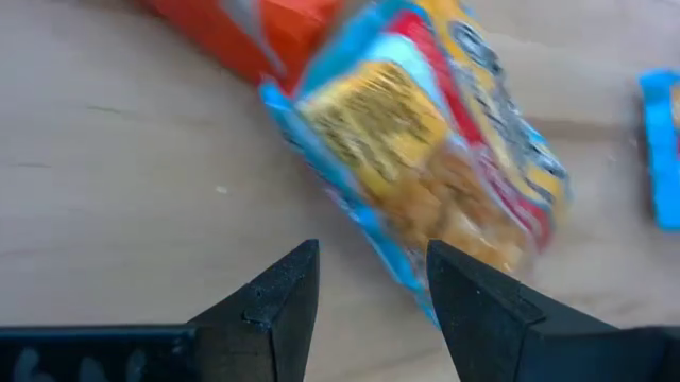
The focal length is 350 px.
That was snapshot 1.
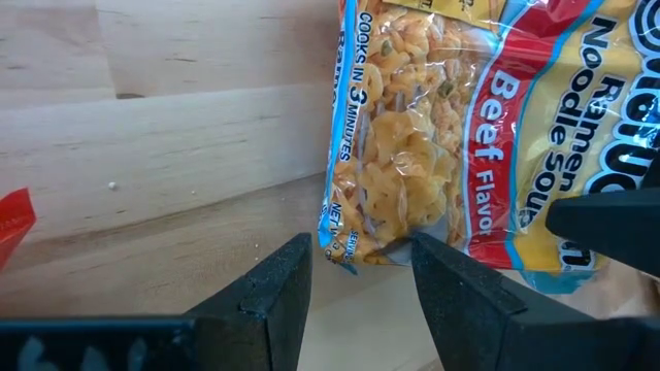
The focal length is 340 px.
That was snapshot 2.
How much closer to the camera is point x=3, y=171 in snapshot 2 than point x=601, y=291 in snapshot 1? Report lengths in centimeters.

14.0 cm

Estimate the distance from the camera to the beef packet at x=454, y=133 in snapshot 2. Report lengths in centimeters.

10.1 cm

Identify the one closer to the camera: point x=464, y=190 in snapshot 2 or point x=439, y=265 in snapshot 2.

Point x=439, y=265 in snapshot 2

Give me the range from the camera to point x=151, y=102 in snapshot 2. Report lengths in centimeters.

10.8 cm

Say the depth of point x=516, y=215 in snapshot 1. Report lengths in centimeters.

12.2 cm

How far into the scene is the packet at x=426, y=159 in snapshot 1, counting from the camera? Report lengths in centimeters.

10.7 cm

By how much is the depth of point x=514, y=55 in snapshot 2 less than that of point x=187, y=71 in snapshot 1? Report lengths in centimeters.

2.5 cm

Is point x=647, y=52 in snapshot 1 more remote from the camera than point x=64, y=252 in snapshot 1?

Yes

